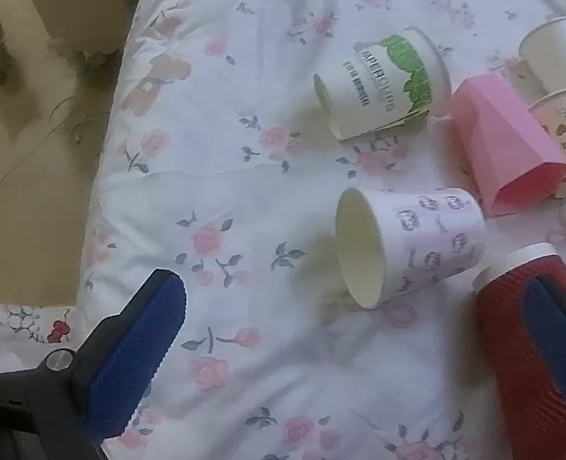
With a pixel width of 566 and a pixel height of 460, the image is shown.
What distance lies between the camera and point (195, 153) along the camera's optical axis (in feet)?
0.88

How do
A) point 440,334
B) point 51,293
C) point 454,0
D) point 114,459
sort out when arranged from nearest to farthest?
point 114,459 < point 440,334 < point 454,0 < point 51,293

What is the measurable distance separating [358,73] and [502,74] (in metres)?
0.18

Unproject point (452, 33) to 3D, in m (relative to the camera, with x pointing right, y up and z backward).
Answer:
(0.165, 0.193, -0.333)

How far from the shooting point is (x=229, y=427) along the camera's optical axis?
0.20 m

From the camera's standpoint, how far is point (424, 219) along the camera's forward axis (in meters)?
0.20

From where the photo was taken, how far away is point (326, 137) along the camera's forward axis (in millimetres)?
282

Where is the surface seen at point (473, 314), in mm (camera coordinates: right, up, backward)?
(120, -59, -235)

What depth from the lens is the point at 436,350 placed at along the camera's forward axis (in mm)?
227

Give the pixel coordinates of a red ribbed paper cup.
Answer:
[535, 361]

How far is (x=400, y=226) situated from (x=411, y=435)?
127mm

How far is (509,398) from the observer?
0.607 ft

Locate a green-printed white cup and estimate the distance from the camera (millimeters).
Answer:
(383, 83), 240 millimeters

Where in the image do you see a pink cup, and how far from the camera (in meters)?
(506,141), 0.226 meters

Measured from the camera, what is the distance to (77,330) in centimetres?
22.9

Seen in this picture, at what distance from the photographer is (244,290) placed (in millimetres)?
240

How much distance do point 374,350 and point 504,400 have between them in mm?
85

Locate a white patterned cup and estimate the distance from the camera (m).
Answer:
(405, 241), 0.191 m

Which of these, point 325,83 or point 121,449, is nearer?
point 121,449

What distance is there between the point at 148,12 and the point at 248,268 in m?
0.27

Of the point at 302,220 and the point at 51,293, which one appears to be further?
the point at 51,293
